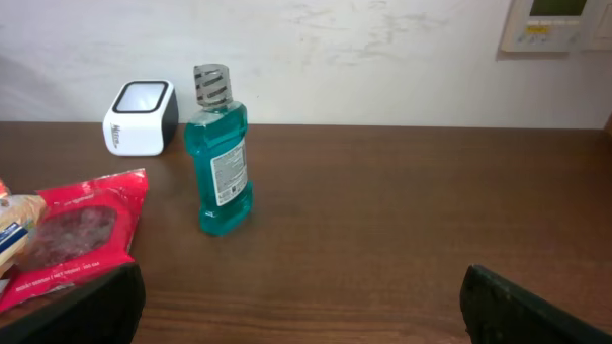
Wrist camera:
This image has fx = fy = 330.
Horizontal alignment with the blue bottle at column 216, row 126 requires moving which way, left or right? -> Left
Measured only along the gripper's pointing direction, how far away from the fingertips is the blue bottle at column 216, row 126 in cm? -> 21.4 cm
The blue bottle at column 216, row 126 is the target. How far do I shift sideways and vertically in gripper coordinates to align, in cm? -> 7.8 cm left, 2.6 cm down
